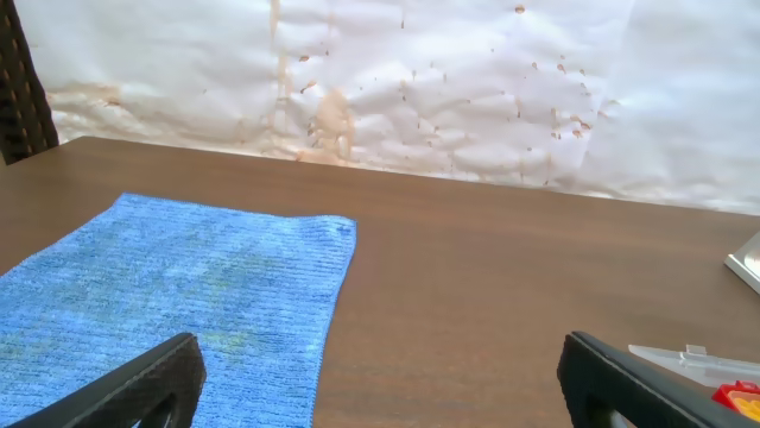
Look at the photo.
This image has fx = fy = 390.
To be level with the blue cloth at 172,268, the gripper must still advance 22.7cm.
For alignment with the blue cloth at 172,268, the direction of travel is left.
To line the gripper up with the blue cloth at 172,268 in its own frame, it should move 20.9cm left and 13.8cm down.
